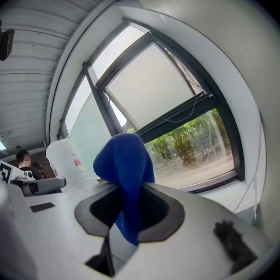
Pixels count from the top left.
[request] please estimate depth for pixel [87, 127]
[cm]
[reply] 119.2
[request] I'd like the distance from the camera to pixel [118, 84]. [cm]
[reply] 87.3
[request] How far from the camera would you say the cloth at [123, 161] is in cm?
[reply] 9.5
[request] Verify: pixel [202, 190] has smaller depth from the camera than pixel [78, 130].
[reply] yes
